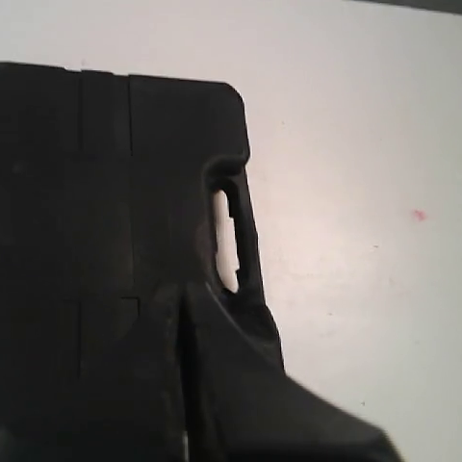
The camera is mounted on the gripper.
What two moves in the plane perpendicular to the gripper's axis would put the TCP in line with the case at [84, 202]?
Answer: Left by 6.5 centimeters, down by 3.6 centimeters.
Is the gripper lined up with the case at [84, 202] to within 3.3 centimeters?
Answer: Nope.
